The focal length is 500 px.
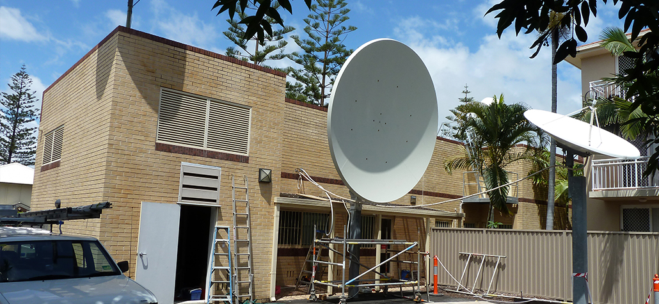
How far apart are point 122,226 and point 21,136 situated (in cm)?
4494

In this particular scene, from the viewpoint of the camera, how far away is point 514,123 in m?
20.0

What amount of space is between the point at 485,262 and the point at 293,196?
588 cm

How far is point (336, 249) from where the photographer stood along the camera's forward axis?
15523mm

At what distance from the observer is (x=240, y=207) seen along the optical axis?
1230cm

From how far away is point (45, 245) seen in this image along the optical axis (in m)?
6.95

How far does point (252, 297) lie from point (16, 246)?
6103mm

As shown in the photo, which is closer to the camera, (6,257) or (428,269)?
(6,257)

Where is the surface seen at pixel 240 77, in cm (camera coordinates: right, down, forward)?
(-223, -185, 1255)

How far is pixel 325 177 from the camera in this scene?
16344 mm

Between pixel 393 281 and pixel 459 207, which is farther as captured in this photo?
pixel 459 207

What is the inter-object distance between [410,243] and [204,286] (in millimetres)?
5327

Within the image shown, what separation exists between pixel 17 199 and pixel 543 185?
105 feet

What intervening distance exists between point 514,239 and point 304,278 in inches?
240

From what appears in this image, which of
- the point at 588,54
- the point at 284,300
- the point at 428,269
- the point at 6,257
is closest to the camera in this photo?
the point at 6,257

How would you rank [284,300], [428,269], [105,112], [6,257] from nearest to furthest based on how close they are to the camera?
1. [6,257]
2. [105,112]
3. [284,300]
4. [428,269]

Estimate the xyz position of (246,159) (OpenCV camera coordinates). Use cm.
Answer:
(-205, 19, 1245)

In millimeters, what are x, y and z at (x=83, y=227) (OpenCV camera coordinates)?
(-5338, 1638, 10898)

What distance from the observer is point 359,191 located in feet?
35.8

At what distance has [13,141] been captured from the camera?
4747 centimetres

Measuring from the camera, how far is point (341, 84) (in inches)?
411

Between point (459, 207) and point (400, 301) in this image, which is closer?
point (400, 301)

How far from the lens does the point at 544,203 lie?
83.2ft
